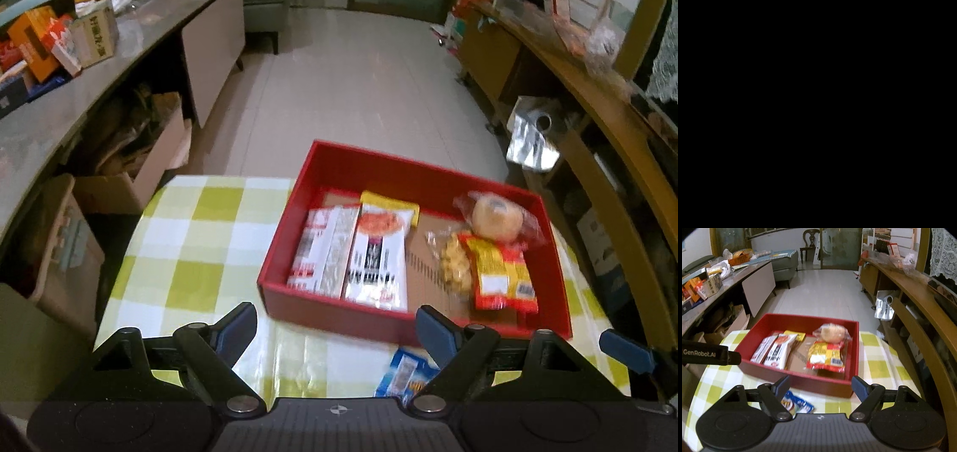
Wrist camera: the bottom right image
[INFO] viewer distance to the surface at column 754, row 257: 1140mm.
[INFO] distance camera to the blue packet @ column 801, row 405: 237mm.
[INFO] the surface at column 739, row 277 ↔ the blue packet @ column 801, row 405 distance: 800mm.
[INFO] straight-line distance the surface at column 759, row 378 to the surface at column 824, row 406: 173mm.
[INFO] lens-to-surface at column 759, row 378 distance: 288mm.
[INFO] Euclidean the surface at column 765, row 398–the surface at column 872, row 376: 275mm.
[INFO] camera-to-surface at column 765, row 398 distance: 69mm.
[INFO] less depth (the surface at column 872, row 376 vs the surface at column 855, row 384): The surface at column 855, row 384.
